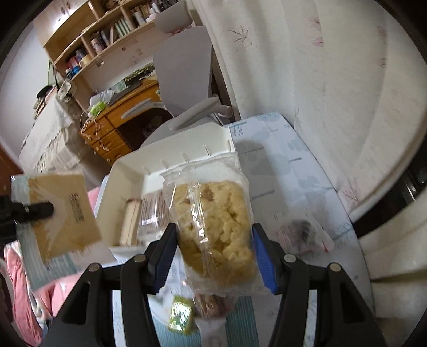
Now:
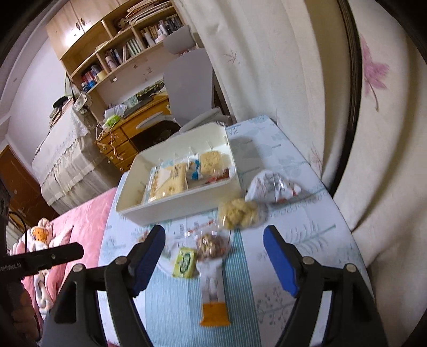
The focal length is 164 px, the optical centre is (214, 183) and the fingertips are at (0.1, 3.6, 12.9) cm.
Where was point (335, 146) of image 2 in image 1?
[383, 189]
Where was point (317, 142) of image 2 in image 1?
[365, 183]
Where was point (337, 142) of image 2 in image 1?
[387, 186]
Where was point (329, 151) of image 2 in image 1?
[374, 193]
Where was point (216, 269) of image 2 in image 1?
[218, 328]
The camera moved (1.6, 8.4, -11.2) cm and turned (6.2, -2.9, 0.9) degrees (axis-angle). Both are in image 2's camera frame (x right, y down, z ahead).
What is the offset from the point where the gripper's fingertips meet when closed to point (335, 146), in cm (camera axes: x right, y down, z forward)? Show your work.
Same point in image 1: (383, 189)
Lens distortion: too large to triangulate
Estimated depth: about 22.7 cm
Right of the camera: about 21.6 cm
Down from the camera: about -6.7 cm
Offset = (right, down, depth) - fingertips = (21.6, -6.7, 22.7) - (0.1, 3.6, 12.9) = (21.5, -10.3, 9.8) cm
If I closed now, would that point be between the fingertips? no
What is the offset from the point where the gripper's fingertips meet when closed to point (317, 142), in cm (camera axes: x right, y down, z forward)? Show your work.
Same point in image 1: (365, 183)
Lens distortion: too large to triangulate
Estimated depth: about 24.5 cm
Right of the camera: about 18.7 cm
Down from the camera: about -7.4 cm
Offset = (right, down, depth) - fingertips = (18.7, -7.4, 24.5) - (0.1, 3.6, 12.9) = (18.6, -11.0, 11.6) cm
If I closed now, would that point be between the fingertips? no
